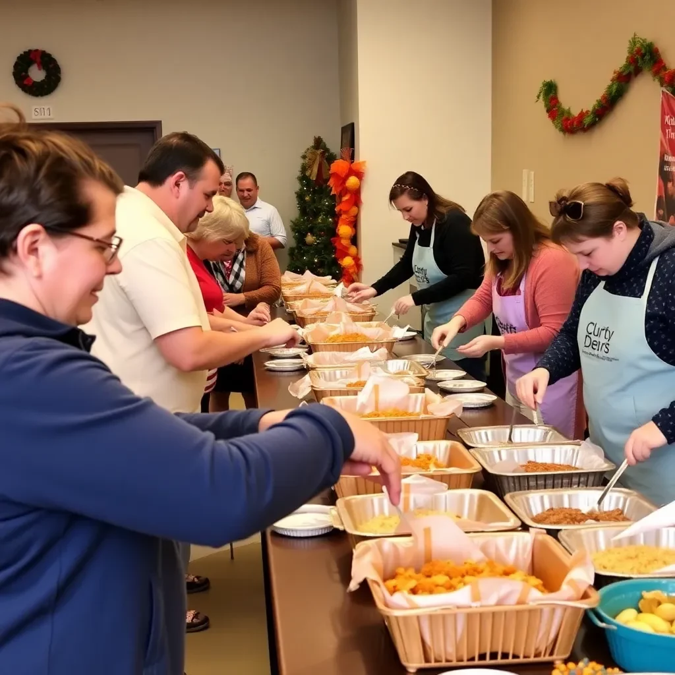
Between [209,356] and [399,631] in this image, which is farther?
[209,356]

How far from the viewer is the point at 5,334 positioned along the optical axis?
0.86 meters

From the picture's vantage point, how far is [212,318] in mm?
3051

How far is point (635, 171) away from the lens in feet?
12.6

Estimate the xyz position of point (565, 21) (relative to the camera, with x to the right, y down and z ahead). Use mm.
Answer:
(1271, -1760, 4590)

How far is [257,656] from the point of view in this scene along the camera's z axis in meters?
2.91

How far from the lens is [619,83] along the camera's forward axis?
3.90m

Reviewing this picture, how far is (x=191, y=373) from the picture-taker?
220cm

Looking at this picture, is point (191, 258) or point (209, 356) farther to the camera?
point (191, 258)

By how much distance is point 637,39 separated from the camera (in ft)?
12.1

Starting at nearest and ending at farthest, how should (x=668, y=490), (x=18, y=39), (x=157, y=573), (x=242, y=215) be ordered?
(x=157, y=573) < (x=668, y=490) < (x=242, y=215) < (x=18, y=39)

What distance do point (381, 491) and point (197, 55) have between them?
6.69 meters

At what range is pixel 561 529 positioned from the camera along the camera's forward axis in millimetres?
1433

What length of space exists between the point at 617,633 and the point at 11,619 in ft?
2.50

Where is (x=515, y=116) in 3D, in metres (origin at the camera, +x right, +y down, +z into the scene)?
(1.21, -1.50, 5.61)

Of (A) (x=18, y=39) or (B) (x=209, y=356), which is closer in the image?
(B) (x=209, y=356)

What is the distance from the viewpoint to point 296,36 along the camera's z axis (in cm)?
764

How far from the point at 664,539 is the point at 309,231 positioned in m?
6.12

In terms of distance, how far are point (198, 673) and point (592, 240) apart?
6.28 ft

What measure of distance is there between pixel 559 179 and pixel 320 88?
3648mm

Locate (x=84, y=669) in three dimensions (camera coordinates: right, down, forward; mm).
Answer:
(-291, 381, 945)

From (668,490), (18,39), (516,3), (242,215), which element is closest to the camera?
(668,490)

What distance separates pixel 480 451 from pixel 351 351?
1.39 m
